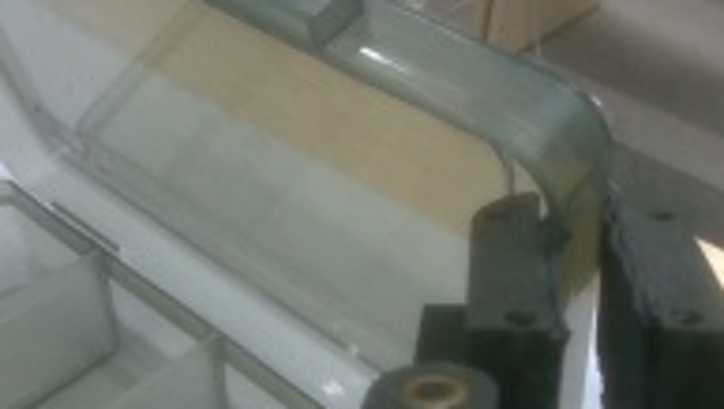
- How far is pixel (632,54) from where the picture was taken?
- 1.965 m
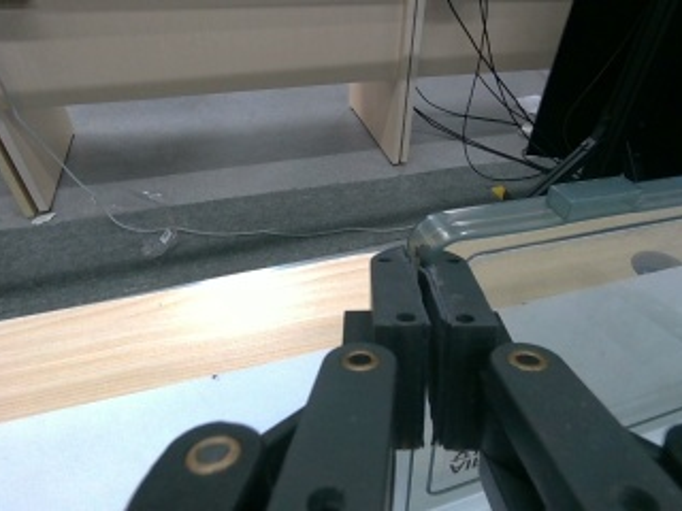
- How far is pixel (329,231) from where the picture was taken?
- 1.446 m
